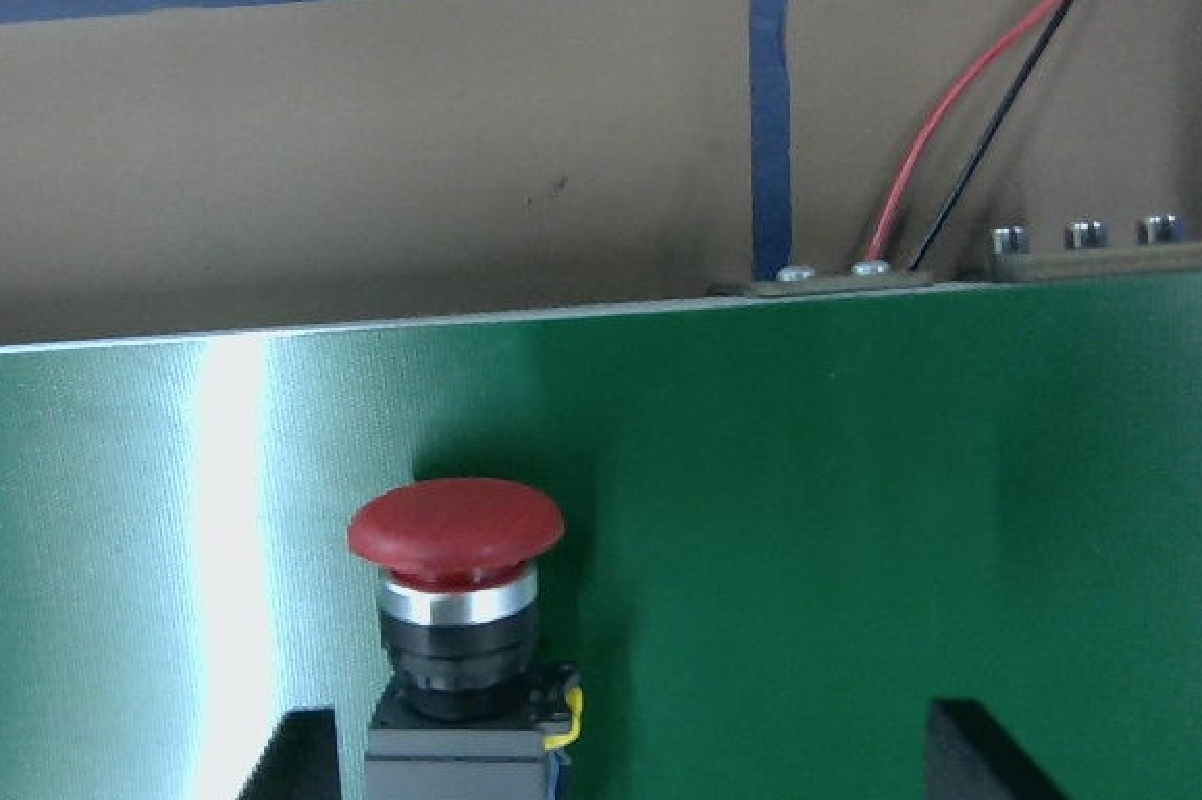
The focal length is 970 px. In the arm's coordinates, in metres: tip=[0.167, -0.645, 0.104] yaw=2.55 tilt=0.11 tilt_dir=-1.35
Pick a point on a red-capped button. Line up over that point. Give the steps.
Red-capped button: at (441, 532)
Where the gripper would land: (628, 651)
Gap right in the image ≈ -0.033 m
Gap up in the image ≈ 0.031 m
Image right, in the arm's axes = (cos(yaw), sin(yaw)) = (cos(2.55), sin(2.55)) = (-0.830, 0.558)
Image up, in the arm's axes = (-sin(yaw), cos(yaw)) = (-0.558, -0.830)
Move = gap right · image right + gap up · image up = -0.033 · (-0.830, 0.558) + 0.031 · (-0.558, -0.830) = (0.010, -0.044) m
New position = tip + move = (0.167, -0.645) + (0.010, -0.044) = (0.177, -0.689) m
Distance to move = √(0.010² + (-0.044)²) = 0.045 m
Already lined up (within 0.02 m)? 0.045 ≥ 0.02, so no
